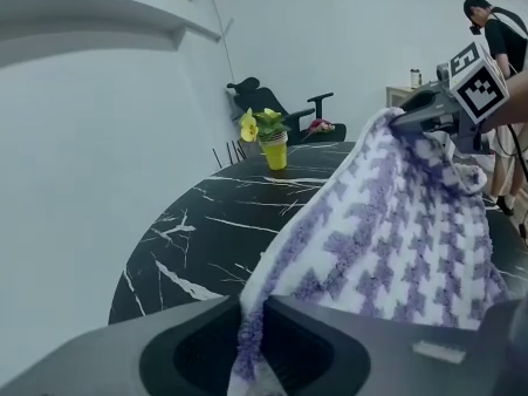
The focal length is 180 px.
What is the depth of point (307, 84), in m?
1.463
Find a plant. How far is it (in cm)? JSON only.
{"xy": [256, 125], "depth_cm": 37.7}
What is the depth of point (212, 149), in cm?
129.7
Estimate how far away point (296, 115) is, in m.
1.045
